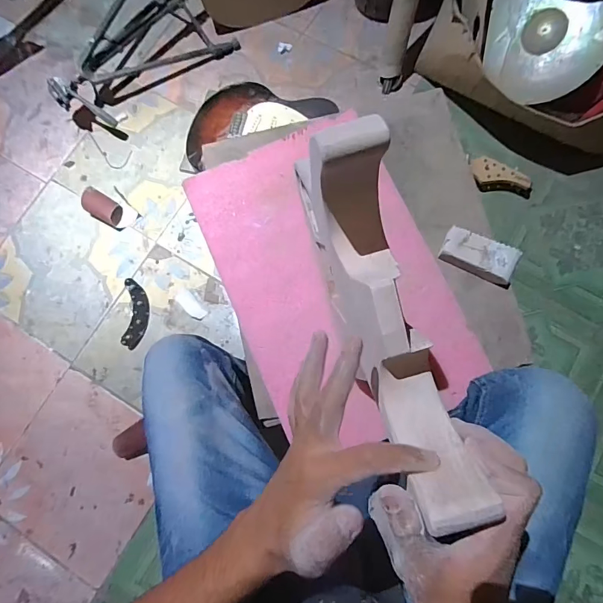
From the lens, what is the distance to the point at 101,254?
114.1cm

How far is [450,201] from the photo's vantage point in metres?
0.687

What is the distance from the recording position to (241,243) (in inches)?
27.03

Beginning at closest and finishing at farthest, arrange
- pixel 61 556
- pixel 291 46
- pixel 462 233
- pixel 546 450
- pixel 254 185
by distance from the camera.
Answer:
pixel 546 450, pixel 462 233, pixel 254 185, pixel 61 556, pixel 291 46

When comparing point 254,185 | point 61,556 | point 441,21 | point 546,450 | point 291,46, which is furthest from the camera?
point 291,46

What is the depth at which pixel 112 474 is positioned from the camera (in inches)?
39.55

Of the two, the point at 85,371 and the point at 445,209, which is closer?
the point at 445,209

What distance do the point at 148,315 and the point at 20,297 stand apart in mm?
375

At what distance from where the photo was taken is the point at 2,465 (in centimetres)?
102.5

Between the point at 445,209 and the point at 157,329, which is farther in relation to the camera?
the point at 157,329

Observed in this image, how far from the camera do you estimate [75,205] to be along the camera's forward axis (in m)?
1.168

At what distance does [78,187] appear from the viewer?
46.51 inches

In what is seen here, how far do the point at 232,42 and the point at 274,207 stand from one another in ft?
2.764

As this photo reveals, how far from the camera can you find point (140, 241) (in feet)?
3.755

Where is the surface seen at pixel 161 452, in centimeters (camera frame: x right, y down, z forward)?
(-18.2, 19.6, 50.9)

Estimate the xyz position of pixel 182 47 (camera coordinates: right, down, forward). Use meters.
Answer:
(-0.364, -0.772, 1.256)

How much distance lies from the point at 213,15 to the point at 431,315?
1125 millimetres

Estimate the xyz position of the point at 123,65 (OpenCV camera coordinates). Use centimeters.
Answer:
(-54.1, -71.0, 124.2)

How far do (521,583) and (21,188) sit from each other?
4.755 feet

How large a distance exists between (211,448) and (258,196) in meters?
0.427

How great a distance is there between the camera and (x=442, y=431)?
28.3 cm

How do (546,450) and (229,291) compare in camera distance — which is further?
(229,291)

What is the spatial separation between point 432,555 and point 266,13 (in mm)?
1435
